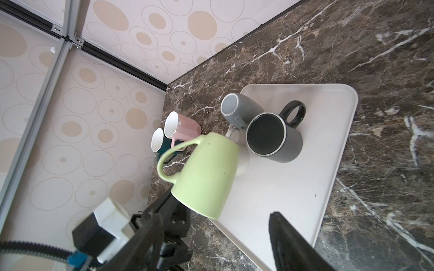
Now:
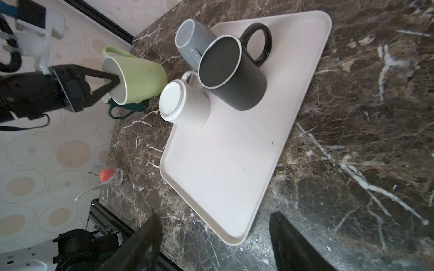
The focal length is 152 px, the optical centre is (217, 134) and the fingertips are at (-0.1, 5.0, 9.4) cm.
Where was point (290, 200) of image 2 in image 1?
[340, 251]
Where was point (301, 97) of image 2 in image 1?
[339, 157]
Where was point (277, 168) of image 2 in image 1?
[323, 219]
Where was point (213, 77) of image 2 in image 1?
[261, 147]
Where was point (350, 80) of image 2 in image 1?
[382, 144]
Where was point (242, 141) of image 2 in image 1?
[285, 190]
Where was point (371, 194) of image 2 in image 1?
[421, 252]
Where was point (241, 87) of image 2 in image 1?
[285, 151]
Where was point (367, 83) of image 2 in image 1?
[399, 148]
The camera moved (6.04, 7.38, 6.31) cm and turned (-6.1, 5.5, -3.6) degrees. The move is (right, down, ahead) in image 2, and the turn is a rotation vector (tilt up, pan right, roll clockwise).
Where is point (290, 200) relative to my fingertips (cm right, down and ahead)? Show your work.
Same point in image 1: (340, 251)
Lens distortion: small, but non-square pixels can throw off triangulation
Depth: about 22.2 cm
Right of the camera: about 10.7 cm
Down from the camera: about 9.1 cm
From the fingertips = (right, down, depth) - fingertips = (10.7, 9.1, 22.2) - (-0.1, 5.0, 9.4) = (10.8, 4.1, 12.8) cm
Between the fingers? no
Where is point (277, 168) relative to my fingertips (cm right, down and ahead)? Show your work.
Same point in image 1: (323, 219)
Lens distortion: small, but non-square pixels can throw off triangulation
Depth: about 24.0 cm
Right of the camera: about 9.5 cm
Down from the camera: about 5.0 cm
From the fingertips = (right, down, depth) - fingertips = (9.5, 5.0, 24.0) - (-0.1, 5.0, 9.4) = (9.6, 0.0, 14.6) cm
Between the fingers? no
